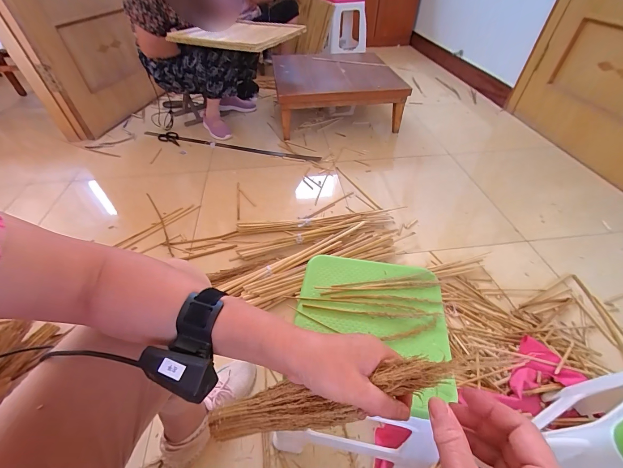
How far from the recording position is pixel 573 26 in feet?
4.287

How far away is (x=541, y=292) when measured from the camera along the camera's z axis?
82.9 cm

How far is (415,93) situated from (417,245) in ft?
4.423

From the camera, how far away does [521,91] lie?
1.546 m

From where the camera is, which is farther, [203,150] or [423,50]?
[423,50]

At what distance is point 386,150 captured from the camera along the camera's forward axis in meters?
1.393

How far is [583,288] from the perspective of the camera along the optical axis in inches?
33.32

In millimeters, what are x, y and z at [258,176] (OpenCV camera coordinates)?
(-246, -265, 1285)

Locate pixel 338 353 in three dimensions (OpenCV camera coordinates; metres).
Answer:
(0.024, 0.106, 0.248)

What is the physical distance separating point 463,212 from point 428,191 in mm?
156

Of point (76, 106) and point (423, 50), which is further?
point (423, 50)

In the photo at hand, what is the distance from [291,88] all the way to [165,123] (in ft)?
2.481

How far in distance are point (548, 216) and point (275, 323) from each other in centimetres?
124.5

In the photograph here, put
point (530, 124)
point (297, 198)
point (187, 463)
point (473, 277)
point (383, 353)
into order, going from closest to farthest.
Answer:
point (383, 353) → point (187, 463) → point (473, 277) → point (297, 198) → point (530, 124)

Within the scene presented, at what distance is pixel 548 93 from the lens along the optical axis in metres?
1.425

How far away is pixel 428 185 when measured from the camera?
1.164 metres

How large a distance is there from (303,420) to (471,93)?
2.184m

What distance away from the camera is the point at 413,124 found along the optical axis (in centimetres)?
155.9

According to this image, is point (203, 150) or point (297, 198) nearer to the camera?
point (297, 198)

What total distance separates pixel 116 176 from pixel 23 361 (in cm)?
88.0

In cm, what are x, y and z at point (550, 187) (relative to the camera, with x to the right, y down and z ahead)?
(103.0, -20.0, 120.5)

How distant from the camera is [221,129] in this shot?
4.945 ft

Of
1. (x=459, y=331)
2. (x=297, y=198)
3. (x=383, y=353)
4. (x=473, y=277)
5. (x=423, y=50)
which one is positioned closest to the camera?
(x=383, y=353)
